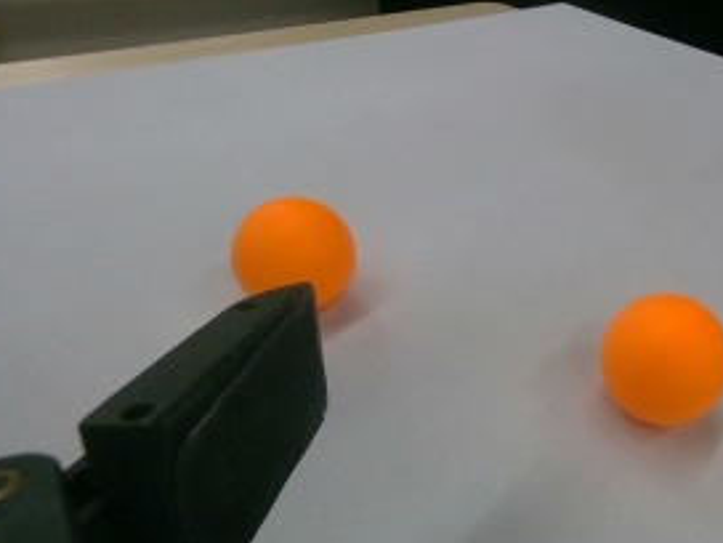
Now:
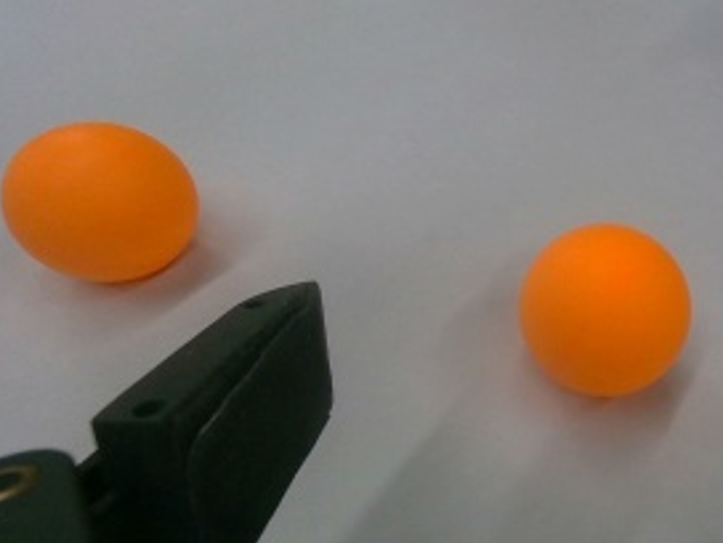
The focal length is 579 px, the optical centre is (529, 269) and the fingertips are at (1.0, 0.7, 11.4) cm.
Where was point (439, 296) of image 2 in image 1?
[531, 346]
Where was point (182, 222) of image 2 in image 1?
[342, 274]
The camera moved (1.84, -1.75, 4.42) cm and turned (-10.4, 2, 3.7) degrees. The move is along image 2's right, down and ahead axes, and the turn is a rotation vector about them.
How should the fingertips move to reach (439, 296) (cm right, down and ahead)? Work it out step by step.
Match in image 1: (531, 346)
Lens distortion: small
With the camera's turn undone = (531, 346) rotated by (10.4, -2, -3.7) degrees = (512, 241)
Disparity in x = 512 - 439 = 73 px
Pixels from centre = 512 - 529 = -17 px
Depth = (focal length * move right - pixels from centre * move ahead) / disparity = (579 * 1.84 - (-17) * 4.42) / 73 = (1065.36 - (-75.14)) / 73 = 1140.5 / 73 = 15.6 cm
Right of the camera = (x - centre x) * depth / focal length = (439 - 529) * 15.6 / 579 = -2.4 cm
Down from the camera = (y - centre y) * depth / focal length = (296 - 269) * 15.6 / 579 = 0.7 cm
Offset = (right, down, depth) - fingertips = (-2.4, 0.7, 15.6) - (1.0, 0.7, 11.4) = (-3.4, 0.0, 4.2) cm
Would the fingertips close on that exact spot? no
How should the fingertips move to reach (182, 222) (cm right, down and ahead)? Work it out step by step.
Match in image 1: (342, 274)
Lens distortion: small
With the camera's turn undone = (342, 274) rotated by (10.4, -2, -3.7) degrees = (314, 181)
Disparity in x = 314 - 182 = 132 px
Pixels from centre = 314 - 529 = -215 px
Depth = (focal length * move right - pixels from centre * move ahead) / disparity = (579 * 1.84 - (-215) * 4.42) / 132 = (1065.36 - (-950.3)) / 132 = 2015.66 / 132 = 15.3 cm
Right of the camera = (x - centre x) * depth / focal length = (182 - 529) * 15.3 / 579 = -9.2 cm
Down from the camera = (y - centre y) * depth / focal length = (222 - 269) * 15.3 / 579 = -1.2 cm
Offset = (right, down, depth) - fingertips = (-9.2, -1.2, 15.3) - (1.0, 0.7, 11.4) = (-10.2, -1.9, 3.9) cm
Would the fingertips close on that exact spot? no
